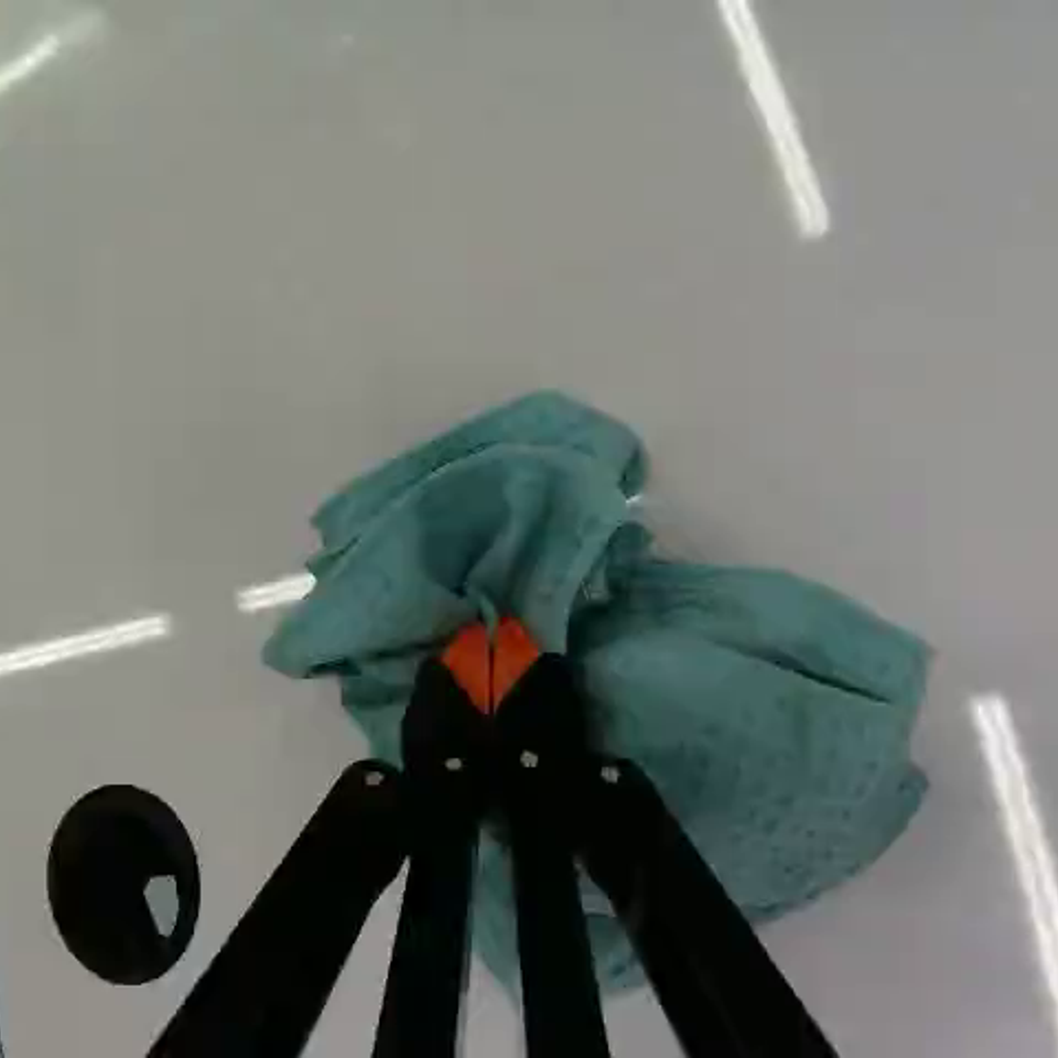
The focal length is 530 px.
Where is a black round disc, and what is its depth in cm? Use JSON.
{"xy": [122, 860], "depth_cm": 23.8}
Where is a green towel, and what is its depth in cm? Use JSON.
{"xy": [754, 688], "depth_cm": 15.4}
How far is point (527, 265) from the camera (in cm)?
22.8
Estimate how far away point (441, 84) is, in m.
0.247
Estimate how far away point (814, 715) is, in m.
0.158
